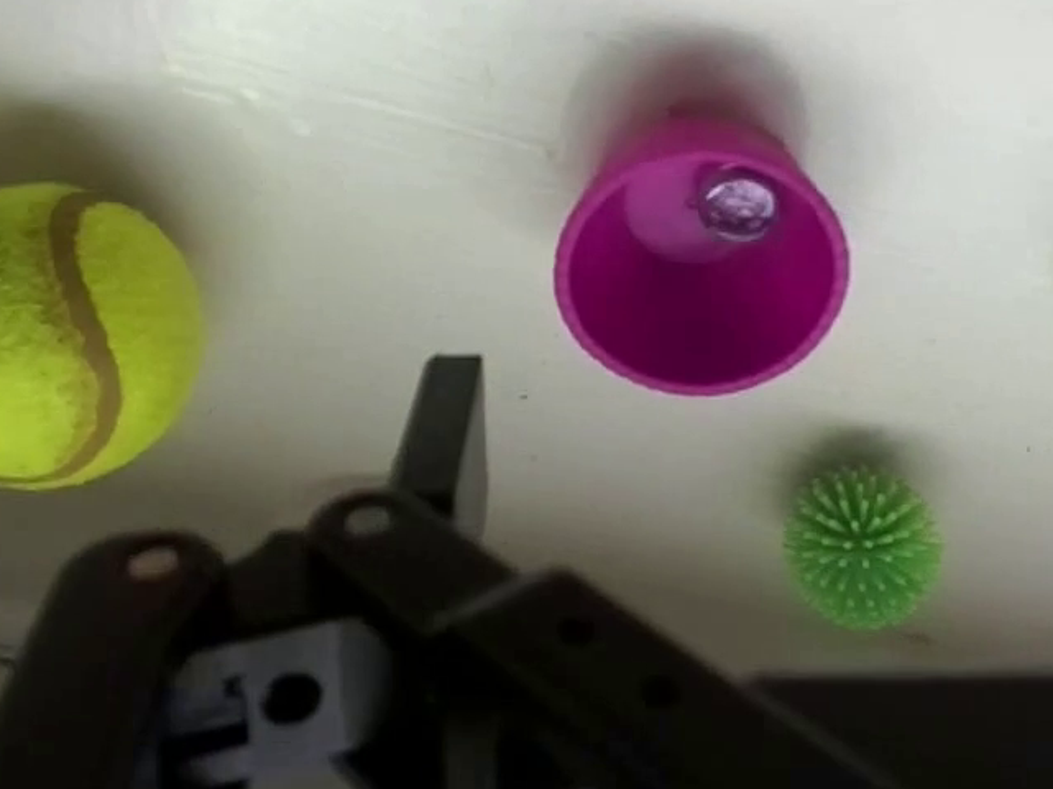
Input: What's the actual width across the green spiky ball at (861, 535)? Report lengths in inches. Number only.
Output: 1.4
Input: What is the depth value of the tennis ball at (35, 304)? Report lengths in inches. Number only.
Output: 9.1
Input: distance camera the purple bowl
Report lengths in inches. Number only.
Output: 10.8
Input: From the green spiky ball at (861, 535), how far is the purple bowl at (700, 267)? Report lengths in inches. Number only.
Output: 3.1
